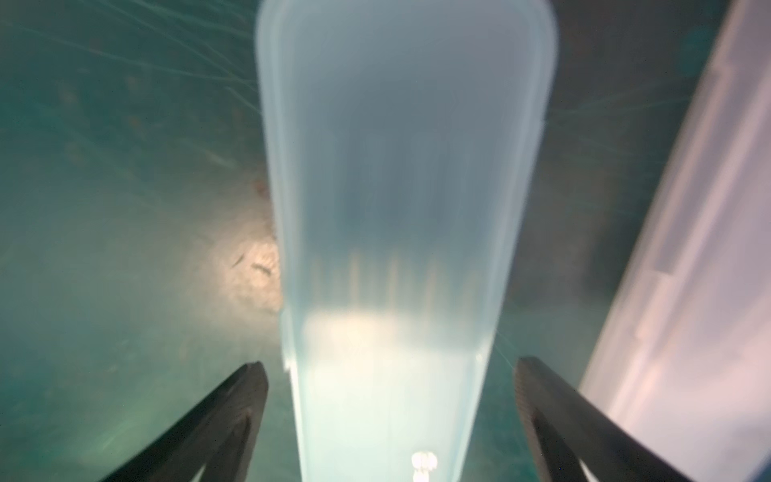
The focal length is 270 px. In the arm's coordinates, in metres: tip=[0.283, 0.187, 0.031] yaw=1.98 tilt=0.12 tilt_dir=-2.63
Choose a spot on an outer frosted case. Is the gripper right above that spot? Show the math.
Outer frosted case: at (405, 89)
Spot straight below the gripper: (387, 337)
Offset right in the image ~ 0.005 m
Offset up in the image ~ 0.089 m
Image right, in the arm's axes = (cos(yaw), sin(yaw)) = (cos(1.98), sin(1.98)) = (-0.398, 0.917)
Image up, in the arm's axes = (-sin(yaw), cos(yaw)) = (-0.917, -0.398)
Move = offset right * image right + offset up * image up = 0.005 * (-0.398, 0.917) + 0.089 * (-0.917, -0.398) = (-0.084, -0.031) m
New position = tip + move = (0.283, 0.187) + (-0.084, -0.031) = (0.199, 0.156) m
Length of the move = sqrt((-0.084)**2 + (-0.031)**2) = 0.090 m
Lined up (within 0.02 m)? 0.090 >= 0.02, so no
